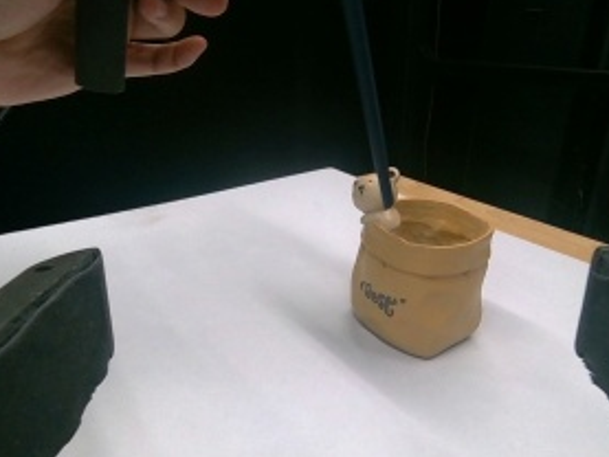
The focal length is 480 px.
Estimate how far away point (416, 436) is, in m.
0.236
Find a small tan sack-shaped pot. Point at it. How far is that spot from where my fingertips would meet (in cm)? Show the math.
Where the fingertips would meet: at (336, 260), depth: about 11.2 cm
Small tan sack-shaped pot: at (421, 266), depth: about 26.5 cm
Ahead = object depth - fingertip depth = 26.5 - 11.2 = 15.3 cm
Right of the fingertips: about 5.9 cm
Down from the fingertips: about 1.3 cm
Straight-line distance = sqrt(ahead^2 + right^2 + down^2) = sqrt(15.3^2 + 5.9^2 + 1.3^2) = 16.4 cm
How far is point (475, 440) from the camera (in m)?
0.233
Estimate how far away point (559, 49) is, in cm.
131.0
